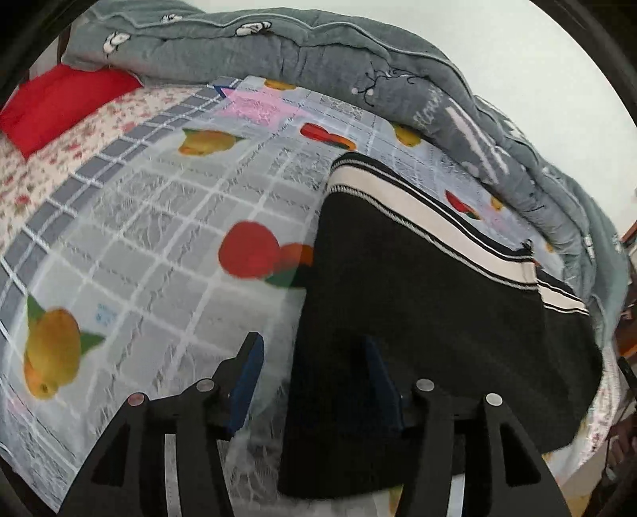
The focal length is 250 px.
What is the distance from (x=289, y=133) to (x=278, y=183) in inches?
4.93

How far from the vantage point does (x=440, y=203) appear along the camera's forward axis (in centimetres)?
21.3

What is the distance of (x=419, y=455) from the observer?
4.6 centimetres

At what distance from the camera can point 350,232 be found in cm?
16.2

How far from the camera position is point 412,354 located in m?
0.129

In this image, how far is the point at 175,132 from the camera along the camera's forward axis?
215 mm

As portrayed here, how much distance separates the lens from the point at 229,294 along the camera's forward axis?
0.456 feet

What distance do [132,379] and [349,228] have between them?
162 mm

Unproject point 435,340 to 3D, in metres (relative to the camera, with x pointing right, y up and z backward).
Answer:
(0.077, -0.041, -0.138)

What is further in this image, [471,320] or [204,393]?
[471,320]

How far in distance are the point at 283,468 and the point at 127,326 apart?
0.111m

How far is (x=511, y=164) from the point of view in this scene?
1.080 ft

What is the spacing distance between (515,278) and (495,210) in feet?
0.896

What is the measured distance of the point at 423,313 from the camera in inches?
5.79

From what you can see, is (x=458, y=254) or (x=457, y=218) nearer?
(x=458, y=254)

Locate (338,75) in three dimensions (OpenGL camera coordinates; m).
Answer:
(0.043, 0.361, -0.331)

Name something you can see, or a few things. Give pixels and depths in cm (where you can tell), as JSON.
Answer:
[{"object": "black pants", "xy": [418, 318], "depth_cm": 14.3}, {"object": "red pillow", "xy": [60, 103]}, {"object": "rolled grey duvet", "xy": [358, 71], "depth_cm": 32.0}, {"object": "fruit-print sheet", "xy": [151, 238], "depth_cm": 14.1}]
